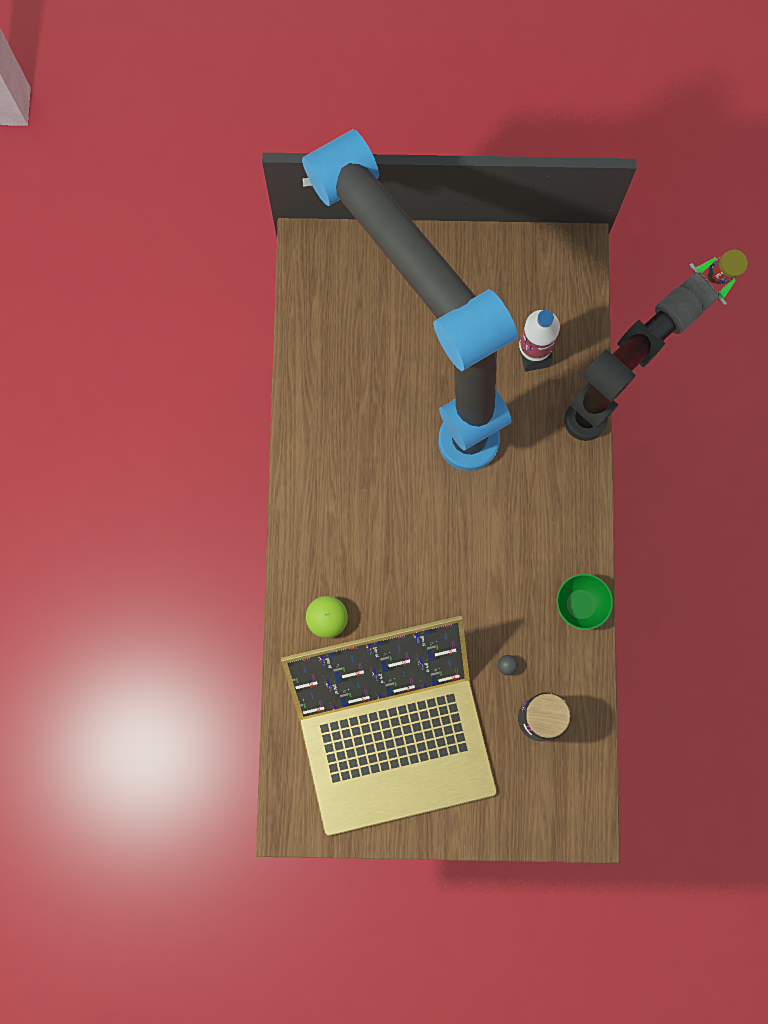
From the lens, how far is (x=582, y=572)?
2598 mm

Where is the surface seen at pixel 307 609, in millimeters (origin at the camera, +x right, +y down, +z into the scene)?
(-146, 186, 2538)

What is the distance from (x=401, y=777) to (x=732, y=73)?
237.0 cm

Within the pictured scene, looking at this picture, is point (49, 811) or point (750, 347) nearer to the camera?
point (49, 811)

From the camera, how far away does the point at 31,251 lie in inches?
144.69

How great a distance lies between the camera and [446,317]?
6.835 feet

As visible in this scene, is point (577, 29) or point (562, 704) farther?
point (577, 29)

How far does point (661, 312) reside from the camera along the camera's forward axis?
8.432 ft

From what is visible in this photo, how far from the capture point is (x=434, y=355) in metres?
2.68

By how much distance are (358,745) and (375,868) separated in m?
0.95

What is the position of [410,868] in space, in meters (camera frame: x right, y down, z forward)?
(0.067, 0.900, 3.354)

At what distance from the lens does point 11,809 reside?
3.38 metres

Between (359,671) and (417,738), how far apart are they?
0.623 ft

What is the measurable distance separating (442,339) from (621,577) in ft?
5.07

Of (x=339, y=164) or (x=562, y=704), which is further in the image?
(x=562, y=704)

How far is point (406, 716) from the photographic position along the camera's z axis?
8.300 feet

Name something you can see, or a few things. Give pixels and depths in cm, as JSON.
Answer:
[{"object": "bottle", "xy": [539, 335], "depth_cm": 248.3}]

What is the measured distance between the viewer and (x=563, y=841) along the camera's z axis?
2.50 meters
